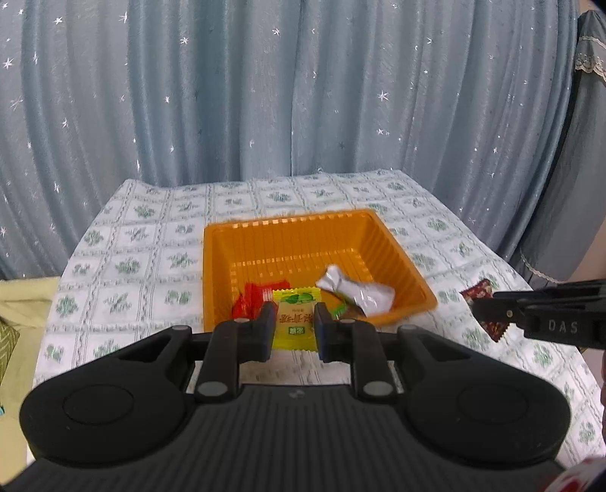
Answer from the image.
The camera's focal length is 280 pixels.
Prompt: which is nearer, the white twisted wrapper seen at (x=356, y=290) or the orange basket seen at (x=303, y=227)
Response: the white twisted wrapper

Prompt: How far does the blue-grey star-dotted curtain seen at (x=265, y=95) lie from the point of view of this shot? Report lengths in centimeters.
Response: 57.7 cm

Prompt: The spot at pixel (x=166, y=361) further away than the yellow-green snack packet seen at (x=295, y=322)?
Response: no

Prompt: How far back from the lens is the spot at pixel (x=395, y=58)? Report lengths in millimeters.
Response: 586 mm

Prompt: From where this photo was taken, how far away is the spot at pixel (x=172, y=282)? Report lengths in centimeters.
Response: 40.0 cm

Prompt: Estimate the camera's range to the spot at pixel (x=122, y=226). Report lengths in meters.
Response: 0.496 m

